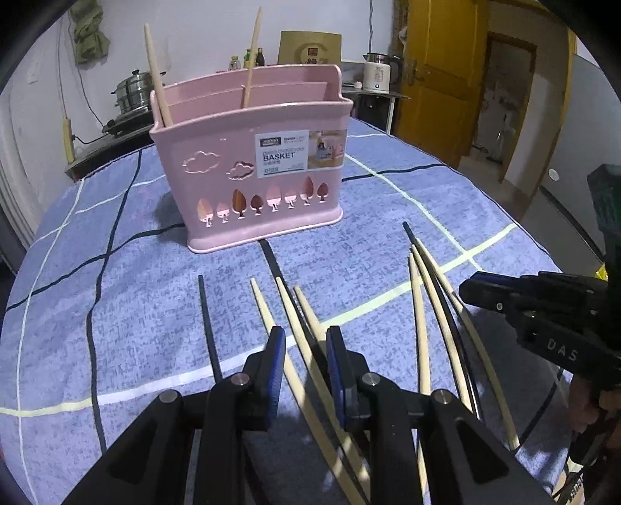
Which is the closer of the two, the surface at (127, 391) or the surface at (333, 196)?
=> surface at (127, 391)
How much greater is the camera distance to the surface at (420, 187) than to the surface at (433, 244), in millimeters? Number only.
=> 68
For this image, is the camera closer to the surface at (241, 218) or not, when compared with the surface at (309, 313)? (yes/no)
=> No.
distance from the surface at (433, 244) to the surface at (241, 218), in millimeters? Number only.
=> 172
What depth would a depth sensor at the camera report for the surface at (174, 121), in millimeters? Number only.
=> 139
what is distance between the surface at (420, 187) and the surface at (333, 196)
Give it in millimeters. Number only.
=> 145
